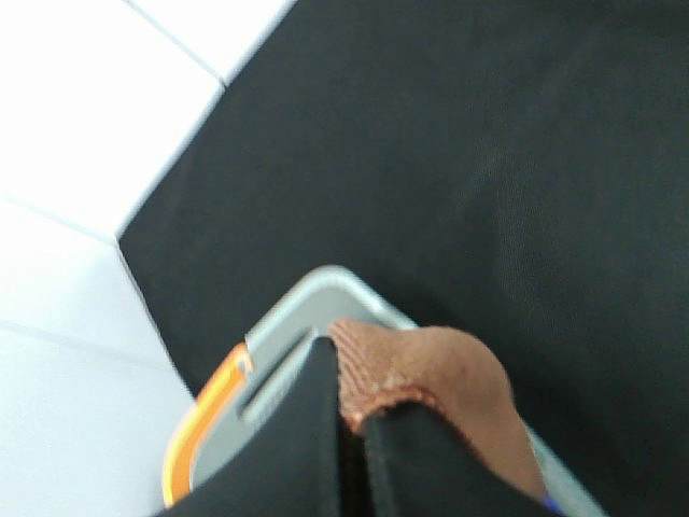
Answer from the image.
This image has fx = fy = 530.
| depth diff the spot at pixel x=18, y=193 - the spot at pixel x=69, y=436 (metres) | 0.390 |
| depth at the spot at pixel x=25, y=106 (metres) | 0.939 |
| the spot at pixel x=552, y=75–the spot at pixel x=18, y=193 distance (metres) | 0.938 |
